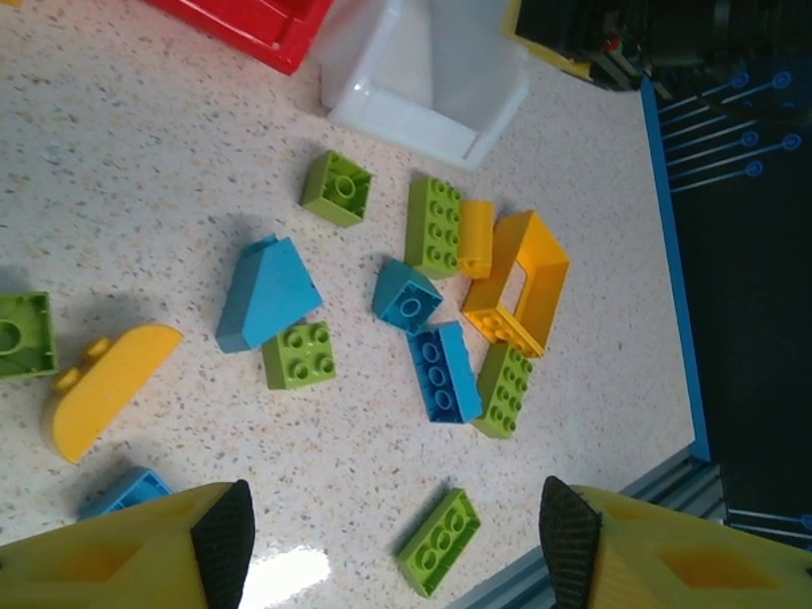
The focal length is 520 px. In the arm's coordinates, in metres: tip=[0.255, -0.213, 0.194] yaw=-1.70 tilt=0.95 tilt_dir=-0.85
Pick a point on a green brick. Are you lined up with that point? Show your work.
Green brick: pixel (4, 335)
Where the gripper would land if lowered straight down: (121, 453)
Offset right in the picture: about -0.049 m
Offset up in the picture: about 0.045 m
Picture right, in the arm's axes = (cos(yaw), sin(yaw)) = (cos(-1.70), sin(-1.70)) = (-0.129, -0.992)
Picture up, in the arm's axes = (-sin(yaw), cos(yaw)) = (0.992, -0.129)
Move = offset right * picture right + offset up * picture up = -0.049 * (-0.129, -0.992) + 0.045 * (0.992, -0.129) = (0.051, 0.043) m
Goal = tip + move = (0.255, -0.213) + (0.051, 0.043) = (0.306, -0.170) m
Distance to move = sqrt(0.051^2 + 0.043^2) = 0.067 m
Lined up (within 0.02 m)? 0.067 >= 0.02, so no
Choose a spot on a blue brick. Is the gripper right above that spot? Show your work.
Blue brick: pixel (122, 490)
Where the gripper would land if lowered straight down: (121, 453)
Offset right in the picture: about -0.003 m
Offset up in the picture: about -0.014 m
Picture right, in the arm's axes = (cos(yaw), sin(yaw)) = (cos(-1.70), sin(-1.70)) = (-0.129, -0.992)
Picture up, in the arm's axes = (-sin(yaw), cos(yaw)) = (0.992, -0.129)
Move = offset right * picture right + offset up * picture up = -0.003 * (-0.129, -0.992) + (-0.014) * (0.992, -0.129) = (-0.014, 0.005) m
Goal = tip + move = (0.255, -0.213) + (-0.014, 0.005) = (0.241, -0.208) m
Distance to move = sqrt((-0.014)^2 + 0.005^2) = 0.015 m
Lined up (within 0.02 m)? 0.015 < 0.02, so yes
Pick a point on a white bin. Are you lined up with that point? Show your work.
White bin: pixel (425, 74)
Where the gripper would land if lowered straight down: (121, 453)
Offset right in the picture: about 0.183 m
Offset up in the picture: about 0.269 m
Picture right, in the arm's axes = (cos(yaw), sin(yaw)) = (cos(-1.70), sin(-1.70)) = (-0.129, -0.992)
Picture up, in the arm's axes = (-sin(yaw), cos(yaw)) = (0.992, -0.129)
Move = offset right * picture right + offset up * picture up = 0.183 * (-0.129, -0.992) + 0.269 * (0.992, -0.129) = (0.243, -0.216) m
Goal = tip + move = (0.255, -0.213) + (0.243, -0.216) = (0.498, -0.429) m
Distance to move = sqrt(0.243^2 + (-0.216)^2) = 0.325 m
Lined up (within 0.02 m)? 0.325 >= 0.02, so no
